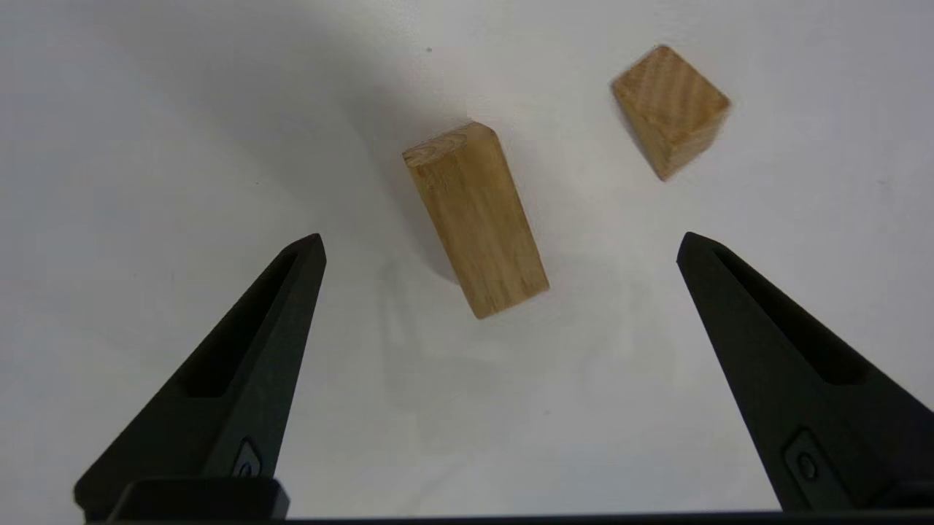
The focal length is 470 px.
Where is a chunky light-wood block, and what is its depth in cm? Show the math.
Position in the image: (458, 168)
Edge pixels: (440, 236), (520, 201)
Apparent span = √((520 - 440)² + (236 - 201)²) = 87 px
Physical span ≈ 2.8 cm
Distance from the camera = focal length · physical span / apparent span = 470 · 2.8 / 87 = 15.1 cm
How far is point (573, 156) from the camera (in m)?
0.18
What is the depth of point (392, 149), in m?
0.17
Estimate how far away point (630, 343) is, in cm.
22.9
